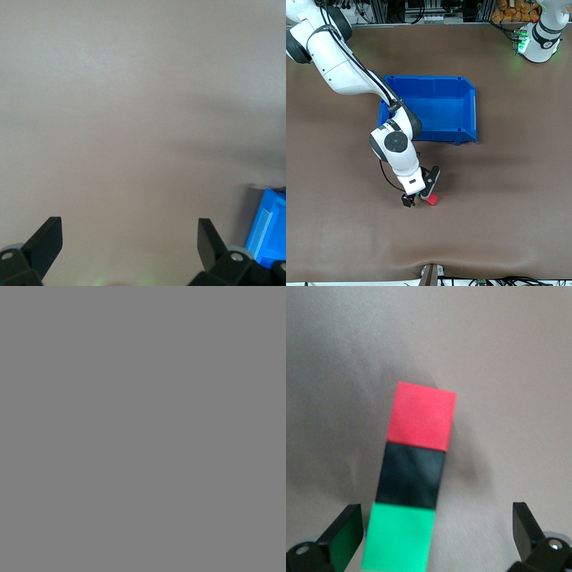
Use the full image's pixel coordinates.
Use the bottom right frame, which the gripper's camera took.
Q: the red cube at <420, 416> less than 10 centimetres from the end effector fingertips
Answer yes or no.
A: yes
